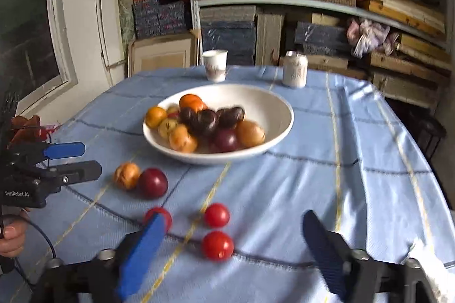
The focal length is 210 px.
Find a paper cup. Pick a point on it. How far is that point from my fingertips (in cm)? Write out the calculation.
Where the fingertips would meet: at (236, 215), depth ≈ 12.9 cm
Paper cup: at (215, 65), depth ≈ 52.8 cm
Forward = object depth - fingertip depth = 52.8 - 12.9 = 39.9 cm
Right of the fingertips ≈ -5.4 cm
Down from the fingertips ≈ -29.6 cm
Straight-line distance = sqrt(forward^2 + right^2 + down^2) = sqrt(39.9^2 + (-5.4)^2 + (-29.6)^2) = 50.0 cm
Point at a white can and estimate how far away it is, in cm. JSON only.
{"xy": [295, 69], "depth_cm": 47.1}
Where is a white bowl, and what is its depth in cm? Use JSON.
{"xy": [285, 121], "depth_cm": 32.4}
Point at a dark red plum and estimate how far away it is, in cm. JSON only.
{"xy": [152, 182], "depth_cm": 22.8}
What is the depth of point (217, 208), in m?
0.209
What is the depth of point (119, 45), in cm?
130.0
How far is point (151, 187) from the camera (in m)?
0.226
